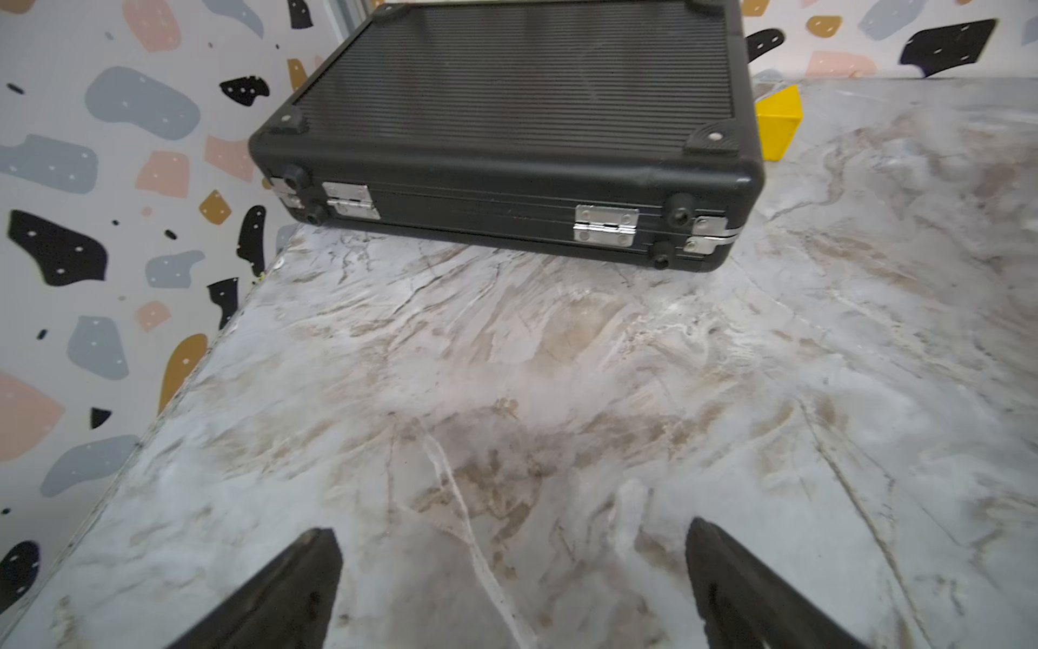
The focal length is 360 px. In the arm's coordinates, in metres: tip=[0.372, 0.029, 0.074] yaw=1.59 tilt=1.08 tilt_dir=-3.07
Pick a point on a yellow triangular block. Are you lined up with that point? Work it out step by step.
Yellow triangular block: at (780, 111)
Spot straight below the gripper: (528, 565)
Error right in the picture ≈ 0.176 m
Error up in the picture ≈ 0.239 m
Picture right, in the arm's axes = (cos(yaw), sin(yaw)) = (cos(1.59), sin(1.59)) = (-0.019, 1.000)
Picture up, in the arm's axes = (-sin(yaw), cos(yaw)) = (-1.000, -0.019)
Move = error right * picture right + error up * picture up = 0.176 * (-0.019, 1.000) + 0.239 * (-1.000, -0.019) = (-0.242, 0.171) m
Target = tip + move = (0.372, 0.029) + (-0.242, 0.171) = (0.130, 0.200) m
Length of the move = sqrt((-0.242)^2 + 0.171^2) = 0.296 m
Lined up (within 0.02 m)? 0.296 >= 0.02, so no
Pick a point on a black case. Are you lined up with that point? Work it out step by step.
Black case: at (545, 127)
Spot straight below the gripper: (528, 565)
Error right in the picture ≈ 0.019 m
Error up in the picture ≈ 0.192 m
Picture right, in the arm's axes = (cos(yaw), sin(yaw)) = (cos(1.59), sin(1.59)) = (-0.019, 1.000)
Picture up, in the arm's axes = (-sin(yaw), cos(yaw)) = (-1.000, -0.019)
Move = error right * picture right + error up * picture up = 0.019 * (-0.019, 1.000) + 0.192 * (-1.000, -0.019) = (-0.192, 0.015) m
Target = tip + move = (0.372, 0.029) + (-0.192, 0.015) = (0.180, 0.044) m
Length of the move = sqrt((-0.192)^2 + 0.015^2) = 0.193 m
Lined up (within 0.02 m)? 0.193 >= 0.02, so no
